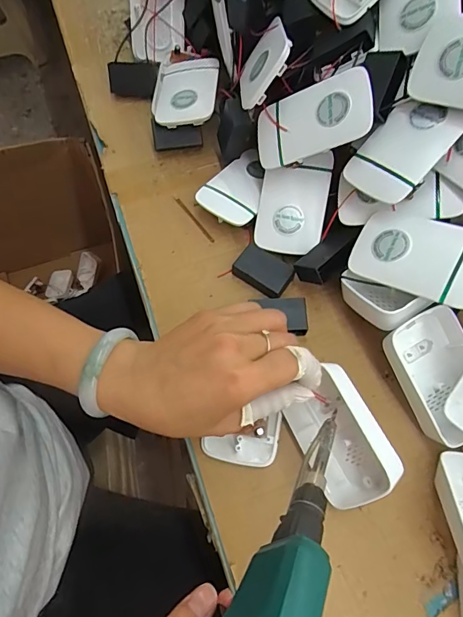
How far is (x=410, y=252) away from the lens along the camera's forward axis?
0.32m

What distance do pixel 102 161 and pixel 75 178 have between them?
0.65 m

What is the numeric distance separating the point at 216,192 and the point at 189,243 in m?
0.05

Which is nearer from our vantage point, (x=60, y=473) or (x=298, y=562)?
(x=298, y=562)

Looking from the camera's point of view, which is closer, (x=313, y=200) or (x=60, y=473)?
(x=313, y=200)

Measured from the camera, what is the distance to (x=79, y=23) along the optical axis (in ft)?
1.74

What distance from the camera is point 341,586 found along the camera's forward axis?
29.8cm

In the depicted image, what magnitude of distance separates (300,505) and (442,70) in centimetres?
30.7

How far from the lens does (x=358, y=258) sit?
0.34 metres

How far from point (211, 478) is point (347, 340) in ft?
0.52

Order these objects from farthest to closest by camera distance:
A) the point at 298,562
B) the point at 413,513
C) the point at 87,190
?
the point at 87,190 > the point at 413,513 > the point at 298,562

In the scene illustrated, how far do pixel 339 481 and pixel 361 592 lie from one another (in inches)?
2.83

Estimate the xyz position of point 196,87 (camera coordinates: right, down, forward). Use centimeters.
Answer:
(-3.5, -21.6, 42.2)

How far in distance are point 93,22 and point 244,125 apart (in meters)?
0.29

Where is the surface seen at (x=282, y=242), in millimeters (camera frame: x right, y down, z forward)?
(45, -58, 378)

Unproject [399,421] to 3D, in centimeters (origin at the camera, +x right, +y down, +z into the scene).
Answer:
(13.2, 8.9, 34.0)

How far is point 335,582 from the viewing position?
0.30 meters

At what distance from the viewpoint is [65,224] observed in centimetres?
114.7

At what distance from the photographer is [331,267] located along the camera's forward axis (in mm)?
348

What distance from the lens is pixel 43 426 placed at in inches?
16.58

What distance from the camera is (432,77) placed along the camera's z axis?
1.019ft

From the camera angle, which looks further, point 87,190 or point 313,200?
point 87,190

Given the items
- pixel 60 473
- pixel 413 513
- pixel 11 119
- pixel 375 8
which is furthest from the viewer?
pixel 11 119
